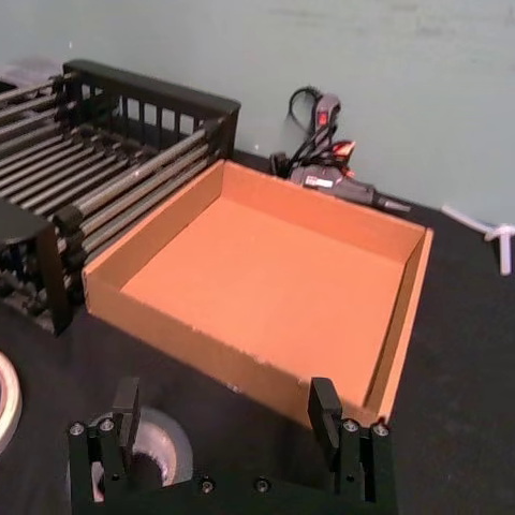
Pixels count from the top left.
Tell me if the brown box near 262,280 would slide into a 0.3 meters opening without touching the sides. yes
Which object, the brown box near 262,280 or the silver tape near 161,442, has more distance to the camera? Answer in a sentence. Of the pair the brown box near 262,280 and the silver tape near 161,442, the one farther out is the brown box.
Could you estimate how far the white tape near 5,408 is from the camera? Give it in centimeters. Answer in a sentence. The distance from the camera to the white tape near 5,408 is 23.0 centimeters.
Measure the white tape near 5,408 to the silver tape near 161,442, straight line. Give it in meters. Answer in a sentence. The white tape near 5,408 and the silver tape near 161,442 sit about 0.088 meters from each other.
